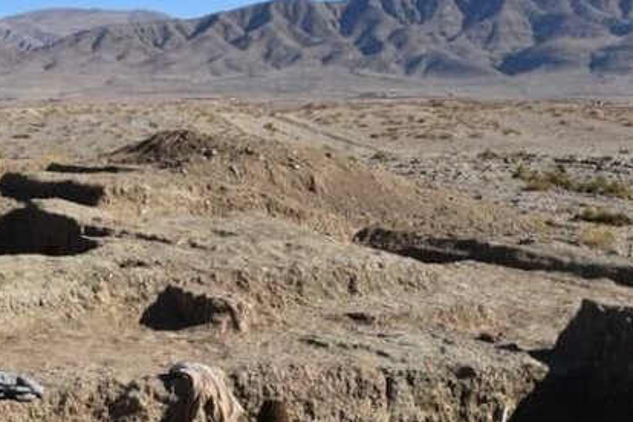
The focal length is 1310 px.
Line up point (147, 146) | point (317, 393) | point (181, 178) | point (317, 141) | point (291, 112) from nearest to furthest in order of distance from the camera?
point (317, 393)
point (181, 178)
point (147, 146)
point (317, 141)
point (291, 112)

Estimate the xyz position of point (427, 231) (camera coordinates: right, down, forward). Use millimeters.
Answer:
(1473, 272, 17480)

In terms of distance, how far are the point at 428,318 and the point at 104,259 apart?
9.88 ft

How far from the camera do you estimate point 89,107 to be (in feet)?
180

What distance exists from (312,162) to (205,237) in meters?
5.45

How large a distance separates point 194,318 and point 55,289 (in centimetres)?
119

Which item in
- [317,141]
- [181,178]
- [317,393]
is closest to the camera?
[317,393]

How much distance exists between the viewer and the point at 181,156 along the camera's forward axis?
18.3m

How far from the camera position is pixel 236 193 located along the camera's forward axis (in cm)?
1673

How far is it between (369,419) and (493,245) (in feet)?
21.8

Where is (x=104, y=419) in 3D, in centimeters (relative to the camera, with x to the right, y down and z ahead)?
(-142, 142, 905)

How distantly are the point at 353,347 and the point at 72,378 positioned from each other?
2.35 metres

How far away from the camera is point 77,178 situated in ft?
51.9

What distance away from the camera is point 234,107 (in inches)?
2269

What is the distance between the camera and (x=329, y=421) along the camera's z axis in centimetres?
979

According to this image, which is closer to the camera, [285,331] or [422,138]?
[285,331]

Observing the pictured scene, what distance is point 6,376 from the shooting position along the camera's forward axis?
28.8 feet

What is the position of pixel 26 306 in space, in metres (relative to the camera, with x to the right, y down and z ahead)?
(-2.39, 0.81, 11.30)

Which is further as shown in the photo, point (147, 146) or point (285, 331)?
point (147, 146)

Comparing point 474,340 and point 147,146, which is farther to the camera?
point 147,146

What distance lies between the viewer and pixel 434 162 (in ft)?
120

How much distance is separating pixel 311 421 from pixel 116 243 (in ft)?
13.1

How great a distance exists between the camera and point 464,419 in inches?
411
